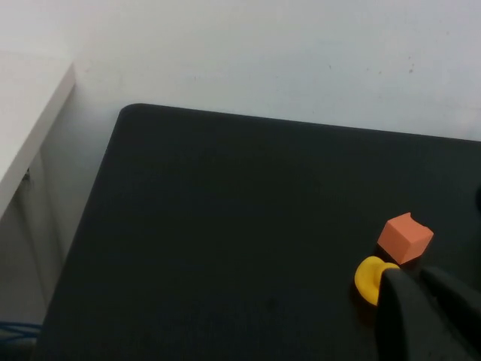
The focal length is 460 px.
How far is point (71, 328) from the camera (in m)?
0.407
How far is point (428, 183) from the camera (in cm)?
64.9
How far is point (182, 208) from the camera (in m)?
0.544
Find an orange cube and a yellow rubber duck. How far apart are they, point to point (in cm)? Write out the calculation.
Orange cube: at (404, 238), depth ≈ 50.5 cm
Yellow rubber duck: at (370, 271), depth ≈ 47.8 cm
Difference in the image plane ≈ 5.5 cm
Depth difference = 50.5 - 47.8 = 2.7 cm
Distance = sqrt(difference in the image plane^2 + depth difference^2) = sqrt(5.5^2 + 2.7^2) = 6.1 cm
